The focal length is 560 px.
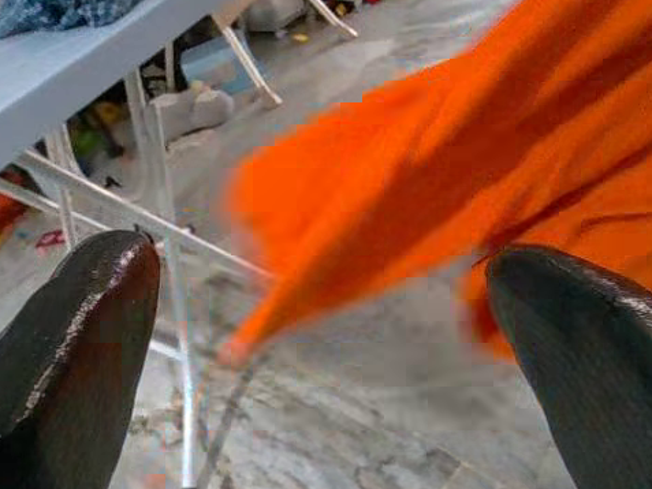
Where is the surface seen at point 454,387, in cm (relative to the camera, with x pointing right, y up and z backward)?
(22.5, -25.1, -99.6)

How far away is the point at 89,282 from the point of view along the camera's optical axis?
7.4 centimetres

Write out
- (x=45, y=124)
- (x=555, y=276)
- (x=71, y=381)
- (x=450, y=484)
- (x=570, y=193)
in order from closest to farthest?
(x=71, y=381), (x=555, y=276), (x=570, y=193), (x=45, y=124), (x=450, y=484)

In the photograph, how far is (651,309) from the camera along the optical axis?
73 mm

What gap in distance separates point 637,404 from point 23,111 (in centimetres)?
56.4

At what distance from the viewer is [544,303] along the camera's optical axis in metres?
0.088

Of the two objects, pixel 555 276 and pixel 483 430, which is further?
pixel 483 430

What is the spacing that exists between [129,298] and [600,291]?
0.066m

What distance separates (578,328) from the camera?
7.9 centimetres

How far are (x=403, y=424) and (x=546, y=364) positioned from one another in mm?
941

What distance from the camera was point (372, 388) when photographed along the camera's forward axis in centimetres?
104.3

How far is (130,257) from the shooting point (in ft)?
0.279

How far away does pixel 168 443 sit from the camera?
1.093 metres

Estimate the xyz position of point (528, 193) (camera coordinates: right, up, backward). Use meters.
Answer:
(0.074, 0.019, -0.207)

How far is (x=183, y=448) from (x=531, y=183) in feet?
3.137

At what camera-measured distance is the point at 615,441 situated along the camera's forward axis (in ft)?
0.237

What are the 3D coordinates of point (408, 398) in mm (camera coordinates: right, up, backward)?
(146, -274, -1007)

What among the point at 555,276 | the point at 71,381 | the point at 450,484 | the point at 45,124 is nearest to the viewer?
the point at 71,381

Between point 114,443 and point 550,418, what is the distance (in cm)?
6.6

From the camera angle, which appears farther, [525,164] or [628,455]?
[525,164]

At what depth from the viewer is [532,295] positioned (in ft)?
0.300

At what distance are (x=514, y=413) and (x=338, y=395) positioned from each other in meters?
0.311
